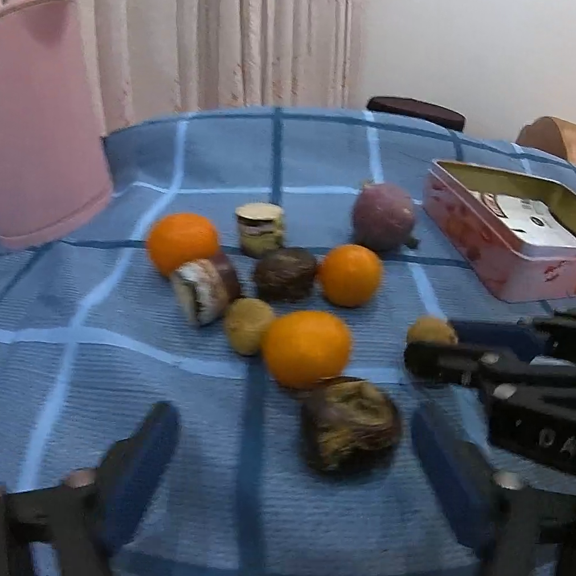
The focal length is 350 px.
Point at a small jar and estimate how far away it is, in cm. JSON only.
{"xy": [261, 229], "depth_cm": 22.4}
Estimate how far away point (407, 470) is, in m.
0.130
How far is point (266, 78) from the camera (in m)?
1.326
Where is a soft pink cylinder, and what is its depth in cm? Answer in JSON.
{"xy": [33, 132], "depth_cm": 20.0}
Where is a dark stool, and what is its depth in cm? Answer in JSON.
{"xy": [401, 106], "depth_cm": 171.0}
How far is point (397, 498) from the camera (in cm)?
12.1
